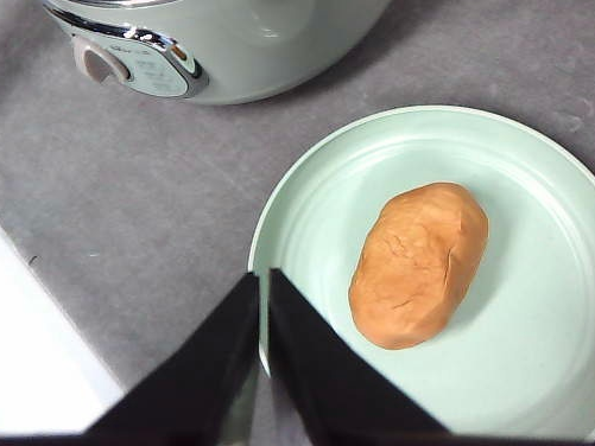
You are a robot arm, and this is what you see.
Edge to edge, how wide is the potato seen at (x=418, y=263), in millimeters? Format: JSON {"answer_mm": 55}
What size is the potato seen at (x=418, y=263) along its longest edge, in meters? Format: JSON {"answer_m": 0.091}
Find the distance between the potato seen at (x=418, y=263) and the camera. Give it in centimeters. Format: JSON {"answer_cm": 26.1}
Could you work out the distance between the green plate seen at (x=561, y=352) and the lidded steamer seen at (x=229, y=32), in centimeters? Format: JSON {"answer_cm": 23.6}
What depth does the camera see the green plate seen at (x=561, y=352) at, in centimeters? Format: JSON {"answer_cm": 27.2}
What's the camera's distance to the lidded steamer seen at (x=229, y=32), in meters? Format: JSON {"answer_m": 0.287}
